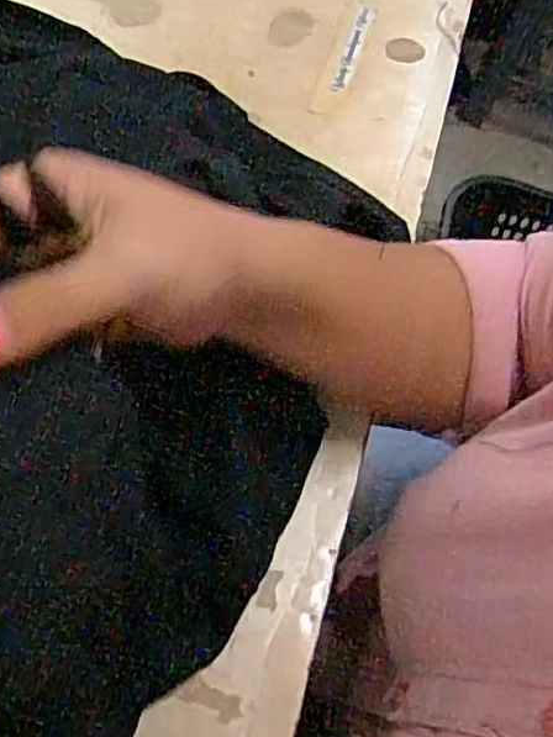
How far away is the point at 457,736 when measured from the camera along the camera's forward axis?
262 mm

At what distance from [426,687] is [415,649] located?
1.5cm

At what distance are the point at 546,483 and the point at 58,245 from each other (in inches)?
7.10

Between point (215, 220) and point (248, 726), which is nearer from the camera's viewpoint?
point (215, 220)

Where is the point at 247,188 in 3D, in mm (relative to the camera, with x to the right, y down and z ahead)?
(-18, -106, 424)

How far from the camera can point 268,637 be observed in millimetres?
338

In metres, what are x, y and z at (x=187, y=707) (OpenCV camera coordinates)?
(-0.040, 0.148, 0.323)

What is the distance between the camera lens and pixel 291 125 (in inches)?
18.55

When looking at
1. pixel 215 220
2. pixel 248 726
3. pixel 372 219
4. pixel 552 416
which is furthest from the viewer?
pixel 372 219

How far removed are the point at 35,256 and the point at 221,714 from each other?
0.713 feet

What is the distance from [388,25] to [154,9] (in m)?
0.165

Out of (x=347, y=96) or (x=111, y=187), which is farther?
(x=347, y=96)

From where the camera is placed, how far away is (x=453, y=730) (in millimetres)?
265

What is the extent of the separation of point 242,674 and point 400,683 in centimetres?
7.1

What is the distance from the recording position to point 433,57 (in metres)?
0.500

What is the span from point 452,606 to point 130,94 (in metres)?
0.321

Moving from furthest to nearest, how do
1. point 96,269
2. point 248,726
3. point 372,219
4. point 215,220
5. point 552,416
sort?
point 372,219 > point 248,726 > point 552,416 > point 215,220 > point 96,269

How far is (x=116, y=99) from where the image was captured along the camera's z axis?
1.393 feet

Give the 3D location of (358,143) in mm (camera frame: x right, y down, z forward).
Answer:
(51, -144, 468)

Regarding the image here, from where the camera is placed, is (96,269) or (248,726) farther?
(248,726)

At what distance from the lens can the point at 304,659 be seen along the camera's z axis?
33.3 cm

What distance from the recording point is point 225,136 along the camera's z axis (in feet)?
1.354

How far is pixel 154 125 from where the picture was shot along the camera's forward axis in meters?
0.417
